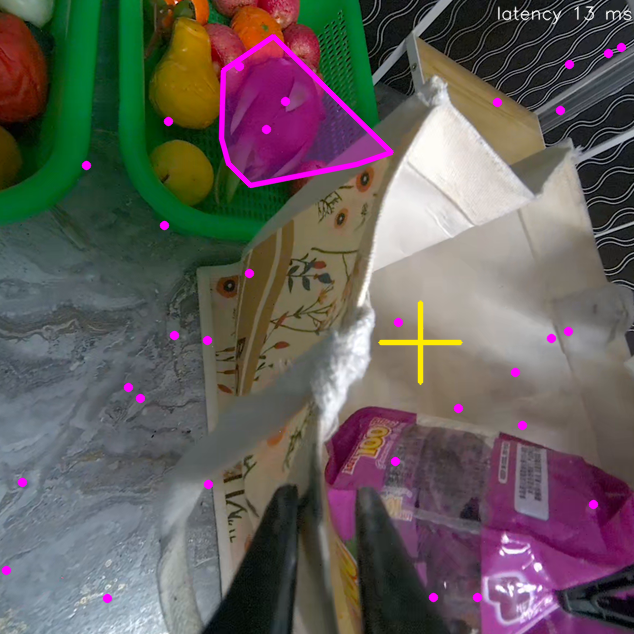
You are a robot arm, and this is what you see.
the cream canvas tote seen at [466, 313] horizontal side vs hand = right
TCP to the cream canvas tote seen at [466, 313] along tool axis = 16.0cm
